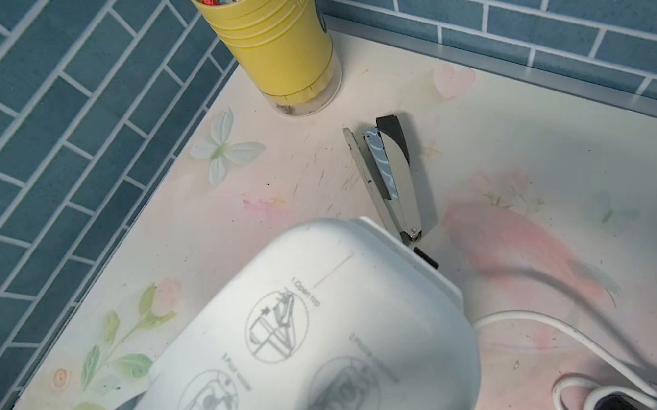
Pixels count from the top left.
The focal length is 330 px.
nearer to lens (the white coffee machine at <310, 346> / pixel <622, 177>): white coffee machine at <310, 346>
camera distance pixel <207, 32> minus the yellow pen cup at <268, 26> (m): 0.207
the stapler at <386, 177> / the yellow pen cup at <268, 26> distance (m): 0.182
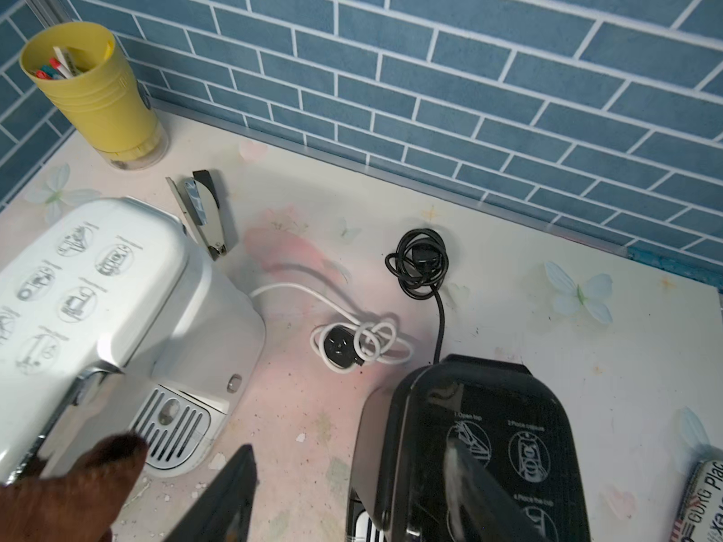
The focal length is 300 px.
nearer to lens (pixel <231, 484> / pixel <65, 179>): pixel <231, 484>
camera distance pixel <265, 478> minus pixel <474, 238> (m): -0.172
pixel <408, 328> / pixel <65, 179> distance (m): 0.616
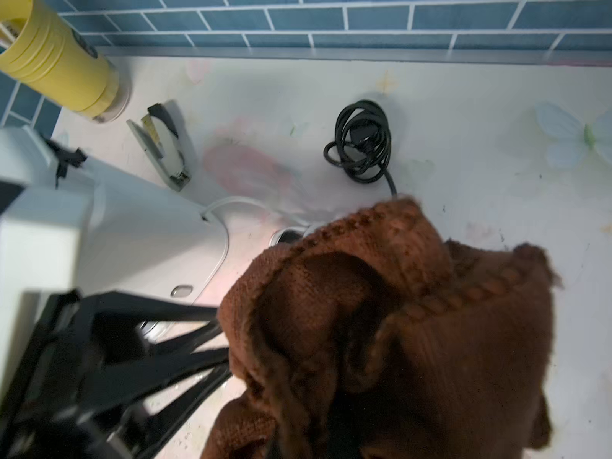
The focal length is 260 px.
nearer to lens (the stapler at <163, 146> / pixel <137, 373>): pixel <137, 373>
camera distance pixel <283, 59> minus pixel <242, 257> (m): 0.060
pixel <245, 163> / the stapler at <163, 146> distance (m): 0.140
